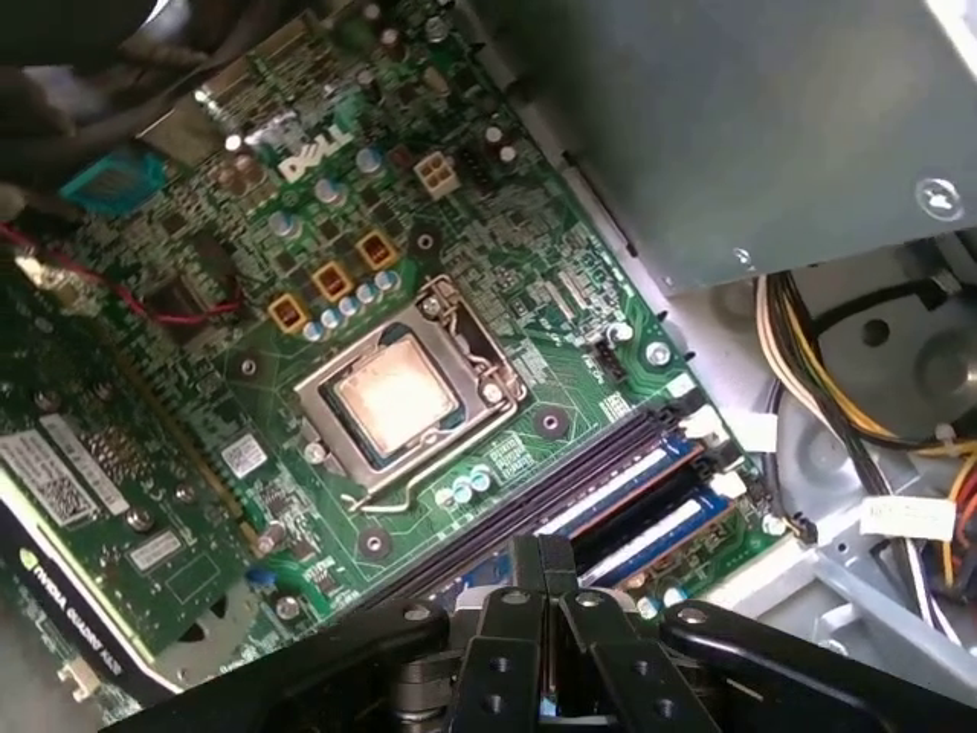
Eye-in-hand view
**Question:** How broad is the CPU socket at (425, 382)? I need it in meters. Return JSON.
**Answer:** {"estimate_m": 0.067}

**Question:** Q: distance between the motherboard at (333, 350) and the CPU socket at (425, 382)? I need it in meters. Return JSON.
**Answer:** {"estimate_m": 0.034}

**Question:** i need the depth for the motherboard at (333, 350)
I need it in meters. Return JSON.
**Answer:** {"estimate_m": 0.207}

